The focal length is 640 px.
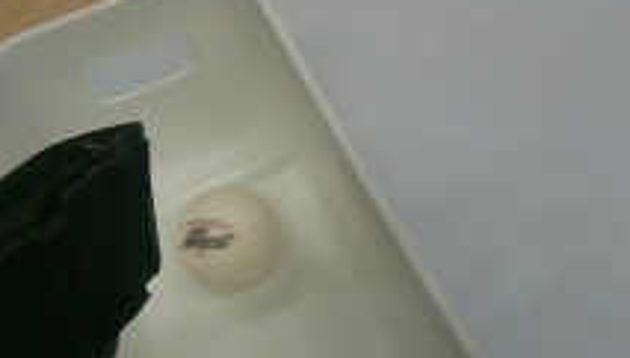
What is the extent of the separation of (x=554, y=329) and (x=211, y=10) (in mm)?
178

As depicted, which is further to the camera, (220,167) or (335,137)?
(220,167)

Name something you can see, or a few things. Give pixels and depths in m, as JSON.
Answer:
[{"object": "bin", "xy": [229, 19], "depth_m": 0.246}, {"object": "printed logo", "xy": [229, 235], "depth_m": 0.256}]

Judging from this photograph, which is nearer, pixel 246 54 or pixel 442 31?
pixel 246 54

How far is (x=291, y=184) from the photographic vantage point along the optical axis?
0.955ft

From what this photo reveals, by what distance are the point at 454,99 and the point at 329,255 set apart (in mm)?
98

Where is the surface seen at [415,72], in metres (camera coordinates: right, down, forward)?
(0.051, -0.053, 0.315)

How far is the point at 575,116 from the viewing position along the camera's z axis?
286 mm

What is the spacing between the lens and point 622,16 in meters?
0.312

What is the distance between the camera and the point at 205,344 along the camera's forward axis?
0.264m

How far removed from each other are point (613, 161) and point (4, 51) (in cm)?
24.2

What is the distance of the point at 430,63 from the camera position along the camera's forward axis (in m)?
0.316

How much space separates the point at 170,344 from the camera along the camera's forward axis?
26.6 cm

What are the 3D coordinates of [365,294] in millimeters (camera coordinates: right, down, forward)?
(21, 45, 259)

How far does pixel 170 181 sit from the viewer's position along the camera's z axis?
29.6 centimetres

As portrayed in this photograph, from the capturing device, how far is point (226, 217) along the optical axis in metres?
0.260

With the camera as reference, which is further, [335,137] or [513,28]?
[513,28]

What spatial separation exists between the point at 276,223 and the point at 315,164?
0.124 feet
